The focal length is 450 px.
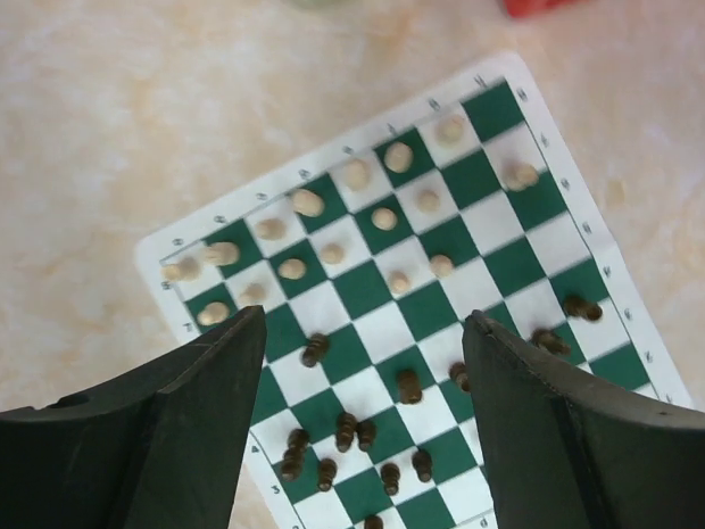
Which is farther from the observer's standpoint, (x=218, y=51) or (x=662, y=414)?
(x=218, y=51)

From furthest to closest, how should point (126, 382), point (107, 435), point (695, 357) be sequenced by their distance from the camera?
point (695, 357)
point (126, 382)
point (107, 435)

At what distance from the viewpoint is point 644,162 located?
0.33 metres

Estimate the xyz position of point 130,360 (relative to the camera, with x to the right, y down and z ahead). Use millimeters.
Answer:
(-178, 76, 356)

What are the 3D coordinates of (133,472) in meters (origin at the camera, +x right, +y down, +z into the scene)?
(-0.034, 0.032, 0.069)

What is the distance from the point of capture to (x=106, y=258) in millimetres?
352

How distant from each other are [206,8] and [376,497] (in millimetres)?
404

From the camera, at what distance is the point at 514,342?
11.1 centimetres

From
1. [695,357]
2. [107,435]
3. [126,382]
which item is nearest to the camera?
[107,435]

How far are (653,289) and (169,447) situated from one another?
366 mm

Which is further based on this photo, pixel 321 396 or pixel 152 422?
pixel 321 396

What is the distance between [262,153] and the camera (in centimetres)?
34.2

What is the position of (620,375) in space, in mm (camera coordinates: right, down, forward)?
(207, 86, 338)

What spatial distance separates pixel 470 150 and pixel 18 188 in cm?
35.5

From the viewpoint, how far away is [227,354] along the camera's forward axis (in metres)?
0.11

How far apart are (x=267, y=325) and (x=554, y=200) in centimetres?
23.9

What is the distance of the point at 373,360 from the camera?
345 mm

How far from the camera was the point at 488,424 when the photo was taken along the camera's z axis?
0.12 metres

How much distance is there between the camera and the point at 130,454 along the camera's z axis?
2.69 inches

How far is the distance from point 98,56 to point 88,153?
0.246ft

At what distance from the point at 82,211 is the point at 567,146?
38.0cm

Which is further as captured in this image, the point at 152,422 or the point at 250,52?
the point at 250,52

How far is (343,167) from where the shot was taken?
13.38 inches
